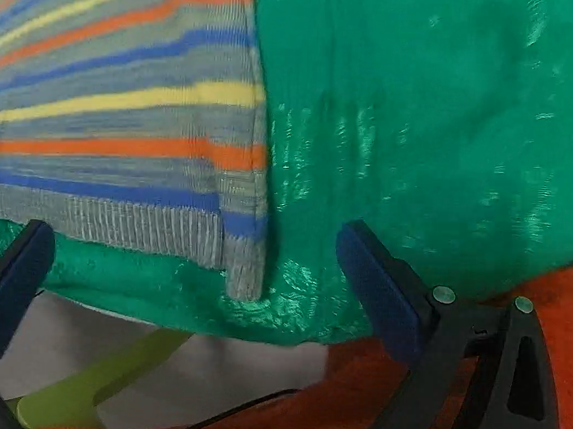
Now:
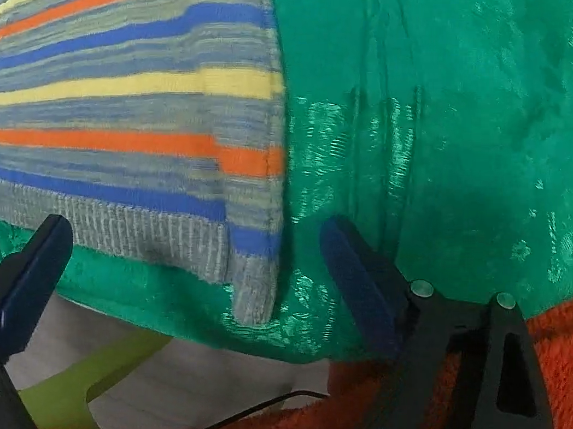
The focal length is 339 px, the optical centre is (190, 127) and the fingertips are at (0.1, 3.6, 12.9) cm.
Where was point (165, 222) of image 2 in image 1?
[168, 216]
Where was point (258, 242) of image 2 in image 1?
[246, 226]
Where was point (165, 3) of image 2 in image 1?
[166, 28]
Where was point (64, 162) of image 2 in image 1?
[78, 168]
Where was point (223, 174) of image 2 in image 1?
[217, 171]
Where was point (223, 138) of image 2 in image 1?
[216, 141]
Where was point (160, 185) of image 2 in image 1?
[163, 183]
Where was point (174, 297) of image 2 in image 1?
[176, 285]
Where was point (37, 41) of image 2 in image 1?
[52, 62]
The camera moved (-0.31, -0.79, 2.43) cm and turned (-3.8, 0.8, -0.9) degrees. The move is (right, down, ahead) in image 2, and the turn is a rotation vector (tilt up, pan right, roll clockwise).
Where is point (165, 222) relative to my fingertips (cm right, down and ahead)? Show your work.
In image 1: (168, 216)
Lens distortion: small
With the camera's turn undone = (168, 216) rotated by (3.8, -0.8, 0.9) degrees = (162, 192)
Parallax in y = 192 − 222 = -30 px
Pixels from centre = 192 − 127 = 65 px
Depth = (focal length × move down − pixels from centre × move ahead) / parallax = (339 × (-0.79) − 65 × 2.43) / (-30) = (-267.81 − 157.95) / (-30) = -425.76 / (-30) = 14.2 cm
Right of the camera = (x − centre x) × depth / focal length = (165 − 190) × 14.2 / 339 = -1.0 cm
Down from the camera = (y − centre y) × depth / focal length = (222 − 127) × 14.2 / 339 = 4.0 cm
Offset = (right, down, depth) − fingertips = (-1.0, 4.0, 14.2) − (0.1, 3.6, 12.9) = (-1.1, 0.4, 1.3) cm
Would closing now pinch that exact spot? maybe
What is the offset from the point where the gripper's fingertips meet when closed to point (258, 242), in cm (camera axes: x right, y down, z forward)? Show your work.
In image 1: (246, 226)
Lens distortion: small
With the camera's turn undone = (246, 226) rotated by (3.8, -0.8, 0.9) degrees = (239, 203)
Parallax in y = 203 − 242 = -39 px
Pixels from centre = 203 − 127 = 76 px
Depth = (focal length × move down − pixels from centre × move ahead) / parallax = (339 × (-0.79) − 76 × 2.43) / (-39) = (-267.81 − 184.68) / (-39) = -452.49 / (-39) = 11.6 cm
Right of the camera ≈ 2.5 cm
Down from the camera ≈ 4.2 cm
Offset = (right, down, depth) − fingertips = (2.5, 4.2, 11.6) − (0.1, 3.6, 12.9) = (2.4, 0.6, -1.3) cm
Would closing now pinch that exact spot? maybe
